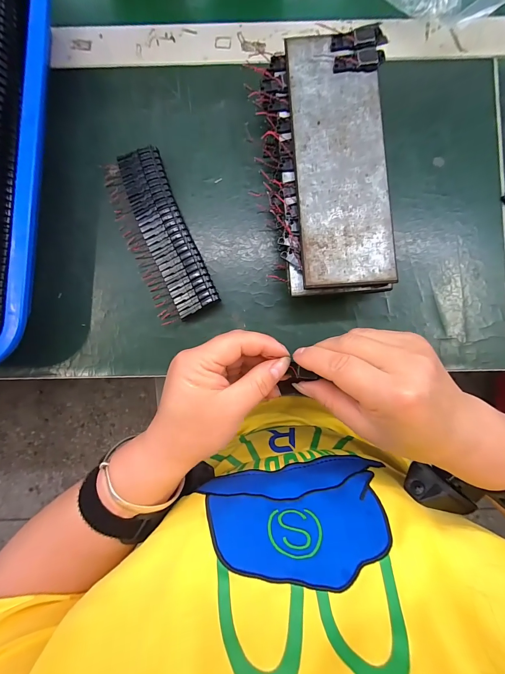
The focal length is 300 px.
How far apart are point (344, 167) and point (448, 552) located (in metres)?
0.276

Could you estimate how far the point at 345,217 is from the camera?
22.6cm

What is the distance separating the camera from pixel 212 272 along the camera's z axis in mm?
273

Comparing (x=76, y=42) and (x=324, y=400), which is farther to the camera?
(x=76, y=42)

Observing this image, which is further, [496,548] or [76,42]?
[76,42]

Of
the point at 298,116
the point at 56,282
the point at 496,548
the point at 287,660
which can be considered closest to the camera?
the point at 287,660

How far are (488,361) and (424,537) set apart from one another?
16.5 centimetres

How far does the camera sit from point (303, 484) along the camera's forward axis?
0.236 m

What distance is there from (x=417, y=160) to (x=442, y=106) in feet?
0.197

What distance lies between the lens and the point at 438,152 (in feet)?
0.917

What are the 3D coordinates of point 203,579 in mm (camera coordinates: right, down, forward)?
(-30, 147, 179)

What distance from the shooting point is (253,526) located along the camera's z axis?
20.8cm

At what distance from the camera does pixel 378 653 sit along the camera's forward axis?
15.7cm

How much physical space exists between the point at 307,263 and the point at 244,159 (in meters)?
0.135

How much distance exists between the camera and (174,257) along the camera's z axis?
0.852 feet

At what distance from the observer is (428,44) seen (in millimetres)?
283

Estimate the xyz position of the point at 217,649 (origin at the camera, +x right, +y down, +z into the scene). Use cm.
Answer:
(-1.8, 16.1, 15.3)

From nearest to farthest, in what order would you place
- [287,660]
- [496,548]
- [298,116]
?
1. [287,660]
2. [496,548]
3. [298,116]

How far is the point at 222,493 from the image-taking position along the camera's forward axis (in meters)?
0.230

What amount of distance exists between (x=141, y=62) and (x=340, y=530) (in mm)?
439

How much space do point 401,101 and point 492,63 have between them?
3.95 inches

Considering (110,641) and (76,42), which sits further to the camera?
(76,42)

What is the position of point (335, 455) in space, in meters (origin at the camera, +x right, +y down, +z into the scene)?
(0.076, 0.108, 0.270)
